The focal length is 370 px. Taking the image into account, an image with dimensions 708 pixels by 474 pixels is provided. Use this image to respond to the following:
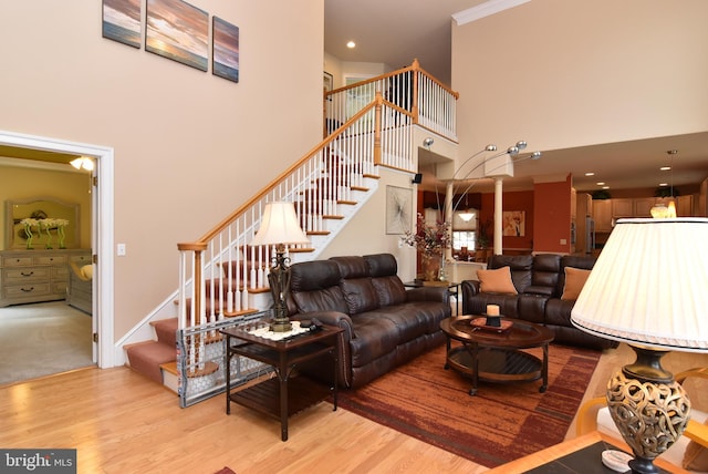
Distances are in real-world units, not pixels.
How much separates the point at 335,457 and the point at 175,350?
2109mm

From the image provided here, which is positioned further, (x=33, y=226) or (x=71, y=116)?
(x=33, y=226)

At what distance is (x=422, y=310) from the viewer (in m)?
4.04

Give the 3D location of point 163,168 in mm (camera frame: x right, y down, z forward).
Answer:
(-2123, -757, 4082)

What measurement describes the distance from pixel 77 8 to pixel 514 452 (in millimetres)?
5105

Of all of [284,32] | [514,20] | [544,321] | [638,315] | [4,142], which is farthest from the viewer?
[514,20]

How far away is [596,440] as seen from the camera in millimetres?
1348

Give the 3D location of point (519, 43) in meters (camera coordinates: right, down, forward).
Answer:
(2.88, -3.36, 6.38)

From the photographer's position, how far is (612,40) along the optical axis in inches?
216

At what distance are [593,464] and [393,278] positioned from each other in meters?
3.60

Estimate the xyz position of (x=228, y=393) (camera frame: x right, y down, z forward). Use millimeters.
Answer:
(-936, 1167, 2736)

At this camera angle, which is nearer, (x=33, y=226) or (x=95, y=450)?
(x=95, y=450)

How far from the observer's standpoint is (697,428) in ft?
4.47

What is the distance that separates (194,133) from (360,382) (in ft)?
11.1

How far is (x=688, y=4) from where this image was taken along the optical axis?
4957 mm

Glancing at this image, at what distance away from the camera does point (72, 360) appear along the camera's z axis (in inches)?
148

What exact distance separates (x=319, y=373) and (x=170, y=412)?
3.79 ft

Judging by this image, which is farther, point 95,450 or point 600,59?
point 600,59

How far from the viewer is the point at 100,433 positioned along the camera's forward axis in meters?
2.44

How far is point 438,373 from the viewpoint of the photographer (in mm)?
3486

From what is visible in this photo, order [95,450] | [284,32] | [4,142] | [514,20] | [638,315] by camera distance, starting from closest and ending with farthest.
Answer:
[638,315] → [95,450] → [4,142] → [284,32] → [514,20]

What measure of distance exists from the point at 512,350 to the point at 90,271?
6.16 meters

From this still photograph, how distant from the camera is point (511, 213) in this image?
10.7m
